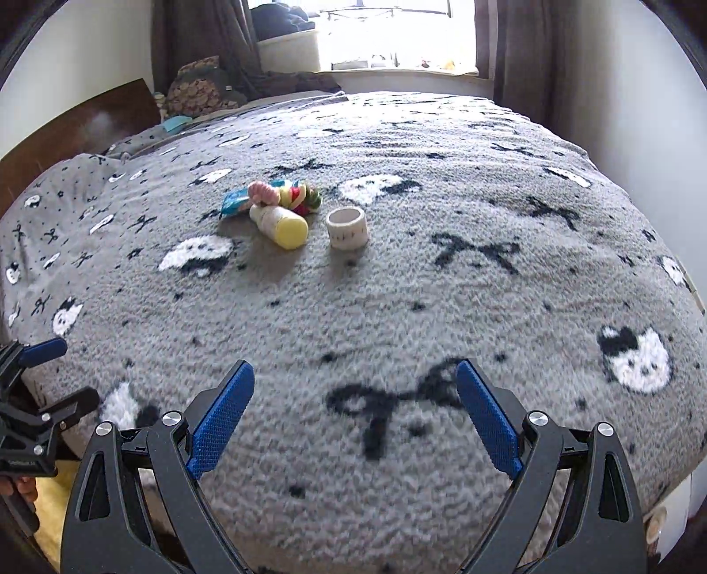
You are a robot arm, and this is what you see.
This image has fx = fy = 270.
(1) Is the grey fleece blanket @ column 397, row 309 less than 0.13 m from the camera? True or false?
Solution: False
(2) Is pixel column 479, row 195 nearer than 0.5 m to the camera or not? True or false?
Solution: True
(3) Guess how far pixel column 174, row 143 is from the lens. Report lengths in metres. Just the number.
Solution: 0.798
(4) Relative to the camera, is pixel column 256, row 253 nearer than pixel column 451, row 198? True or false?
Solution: True
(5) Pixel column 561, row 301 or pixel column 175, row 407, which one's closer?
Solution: pixel column 175, row 407
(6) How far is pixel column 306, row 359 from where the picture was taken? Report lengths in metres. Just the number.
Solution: 0.159
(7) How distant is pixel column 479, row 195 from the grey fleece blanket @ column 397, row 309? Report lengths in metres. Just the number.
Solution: 0.199
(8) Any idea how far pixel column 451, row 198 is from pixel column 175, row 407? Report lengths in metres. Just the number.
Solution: 0.318
